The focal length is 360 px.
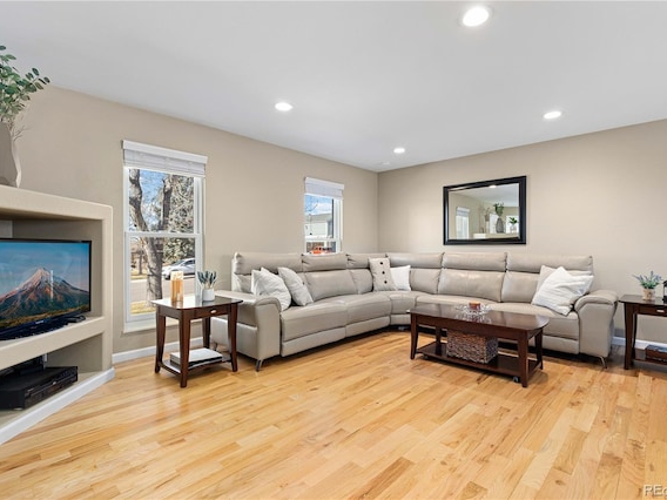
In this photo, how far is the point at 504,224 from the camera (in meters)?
4.74

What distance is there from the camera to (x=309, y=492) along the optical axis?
1590mm

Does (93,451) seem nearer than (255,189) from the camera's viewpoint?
Yes

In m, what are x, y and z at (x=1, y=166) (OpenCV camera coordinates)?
(-2.07, -0.52, 2.29)

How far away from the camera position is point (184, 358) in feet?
9.21

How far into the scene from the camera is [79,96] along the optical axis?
3.10 metres

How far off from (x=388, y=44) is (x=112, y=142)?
8.51 ft

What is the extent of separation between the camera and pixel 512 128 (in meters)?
3.87

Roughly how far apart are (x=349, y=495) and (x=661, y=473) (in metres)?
1.51

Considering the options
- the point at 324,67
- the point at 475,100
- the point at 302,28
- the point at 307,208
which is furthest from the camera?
the point at 307,208

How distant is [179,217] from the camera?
12.6ft

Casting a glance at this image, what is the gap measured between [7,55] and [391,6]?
2.34 meters

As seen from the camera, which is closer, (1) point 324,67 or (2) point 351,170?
(1) point 324,67

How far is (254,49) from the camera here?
2.37m

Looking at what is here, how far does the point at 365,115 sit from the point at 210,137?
1727mm

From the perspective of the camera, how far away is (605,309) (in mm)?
3107

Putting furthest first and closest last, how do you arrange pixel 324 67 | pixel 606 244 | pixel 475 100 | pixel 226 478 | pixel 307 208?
pixel 307 208, pixel 606 244, pixel 475 100, pixel 324 67, pixel 226 478

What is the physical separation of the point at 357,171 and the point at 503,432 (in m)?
4.48

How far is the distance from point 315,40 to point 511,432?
2.66 m

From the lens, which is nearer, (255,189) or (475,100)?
(475,100)

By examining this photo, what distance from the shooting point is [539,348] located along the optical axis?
3125 millimetres

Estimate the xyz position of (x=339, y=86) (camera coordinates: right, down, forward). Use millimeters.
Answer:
(55, -1327, 2888)

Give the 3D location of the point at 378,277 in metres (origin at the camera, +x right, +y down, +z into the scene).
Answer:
(0.64, 0.39, 5.01)
